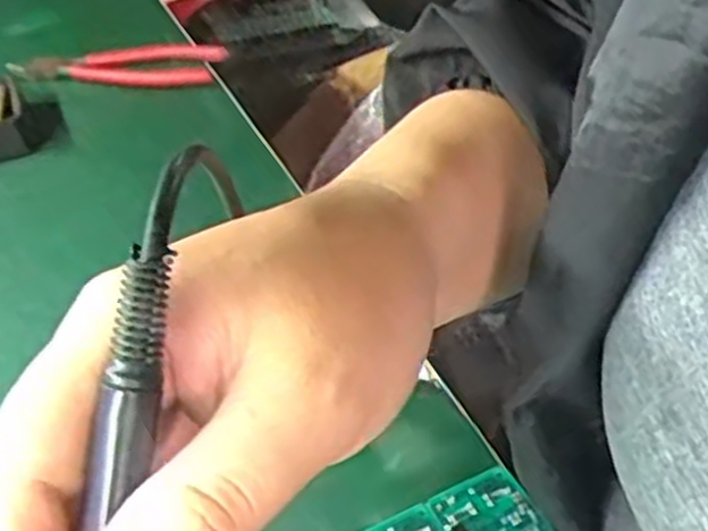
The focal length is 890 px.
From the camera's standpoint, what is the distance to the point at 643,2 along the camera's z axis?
21.3 centimetres

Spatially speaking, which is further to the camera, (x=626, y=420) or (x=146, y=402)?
(x=626, y=420)

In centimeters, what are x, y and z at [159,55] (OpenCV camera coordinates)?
(-13.4, -14.5, 62.0)

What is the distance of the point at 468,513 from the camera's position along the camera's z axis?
1.031 ft

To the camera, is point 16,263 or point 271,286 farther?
point 16,263

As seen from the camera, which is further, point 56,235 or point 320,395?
point 56,235

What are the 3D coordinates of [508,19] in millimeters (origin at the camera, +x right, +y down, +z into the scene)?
(55, -88, 317)

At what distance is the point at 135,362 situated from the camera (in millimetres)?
178

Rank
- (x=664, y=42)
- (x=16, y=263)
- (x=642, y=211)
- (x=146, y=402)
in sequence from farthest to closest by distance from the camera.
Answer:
(x=16, y=263) → (x=642, y=211) → (x=664, y=42) → (x=146, y=402)

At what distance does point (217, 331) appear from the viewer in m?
0.192

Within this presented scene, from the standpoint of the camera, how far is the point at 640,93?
0.709 ft

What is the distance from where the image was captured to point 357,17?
8.240 ft

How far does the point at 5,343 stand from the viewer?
16.94 inches

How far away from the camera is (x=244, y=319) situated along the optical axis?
0.633 ft

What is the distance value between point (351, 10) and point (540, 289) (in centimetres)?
236.0

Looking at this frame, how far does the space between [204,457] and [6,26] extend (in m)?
0.721

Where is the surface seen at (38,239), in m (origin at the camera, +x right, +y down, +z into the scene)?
(-0.169, -0.014, 0.483)

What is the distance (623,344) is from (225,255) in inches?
4.42

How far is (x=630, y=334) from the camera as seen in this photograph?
238 mm

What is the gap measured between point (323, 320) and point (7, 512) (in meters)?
0.074

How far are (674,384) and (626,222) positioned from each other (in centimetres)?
4.4

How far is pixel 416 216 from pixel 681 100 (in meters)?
0.072

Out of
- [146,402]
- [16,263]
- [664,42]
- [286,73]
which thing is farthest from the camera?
[286,73]
